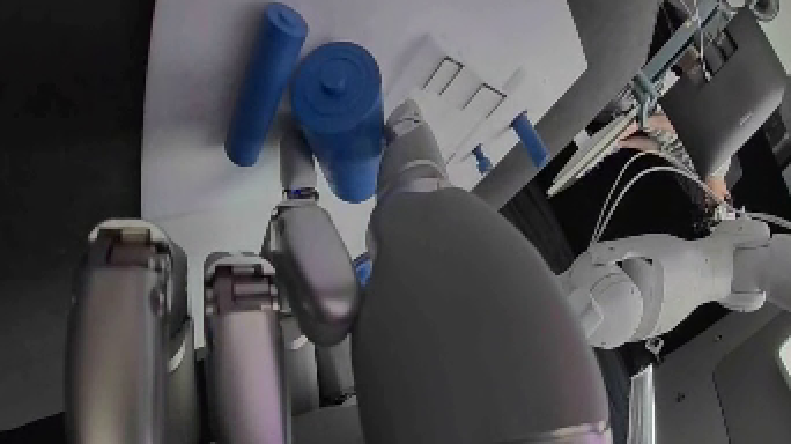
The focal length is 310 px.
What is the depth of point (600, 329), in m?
0.316
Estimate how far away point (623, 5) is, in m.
0.217
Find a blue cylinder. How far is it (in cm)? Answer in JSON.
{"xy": [338, 105], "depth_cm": 10.2}
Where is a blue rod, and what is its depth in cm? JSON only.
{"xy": [264, 77], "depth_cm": 8.7}
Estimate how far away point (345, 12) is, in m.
0.101
